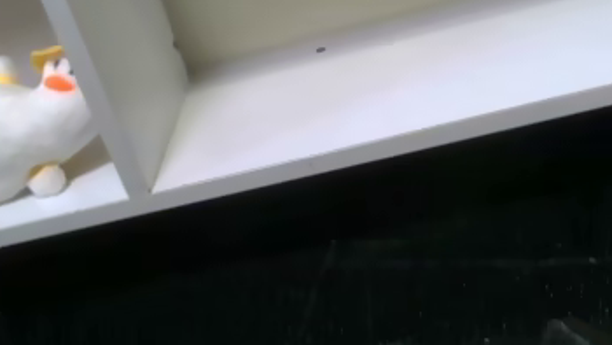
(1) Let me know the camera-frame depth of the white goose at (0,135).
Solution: 32.1 centimetres
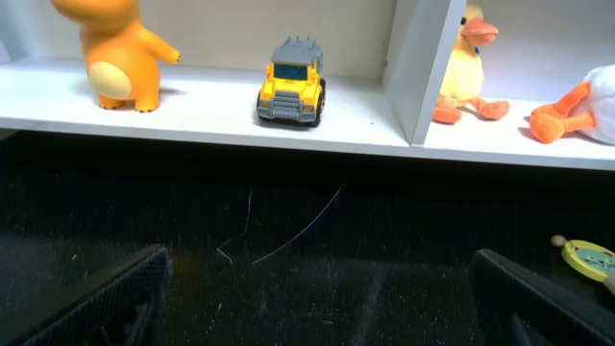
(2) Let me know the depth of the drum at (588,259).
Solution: 29.6 centimetres
